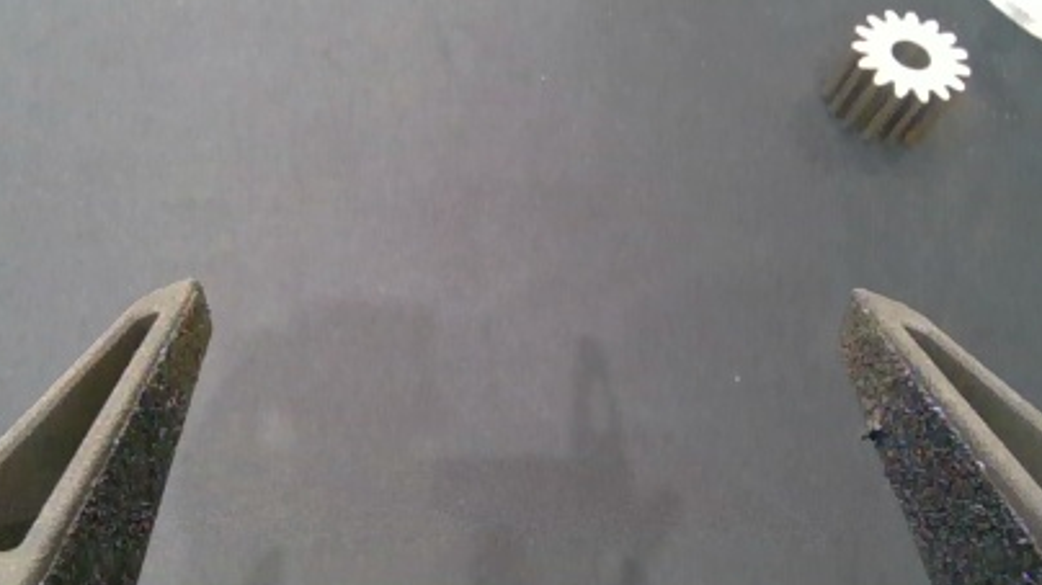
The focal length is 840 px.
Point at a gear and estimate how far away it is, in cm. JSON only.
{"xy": [898, 86], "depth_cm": 28.8}
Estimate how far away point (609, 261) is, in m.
0.278
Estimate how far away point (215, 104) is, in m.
0.293
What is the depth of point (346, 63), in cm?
30.5
